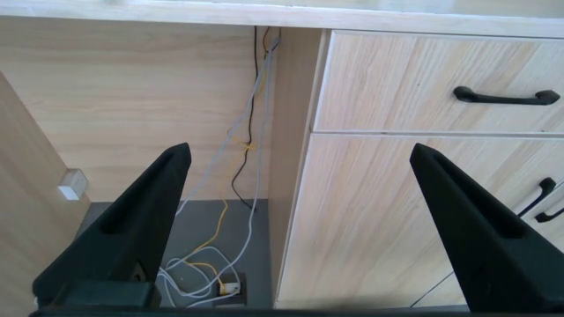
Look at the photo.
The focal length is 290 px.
In camera coordinates, the point at column 353, row 75 has a depth of 31.5 cm.
Depth-wise, of the point at column 220, row 115 and the point at column 411, row 117, the nearer is the point at column 411, row 117.
The segment joining the point at column 484, row 173 and the point at column 220, row 115 has a length of 67.6 cm.
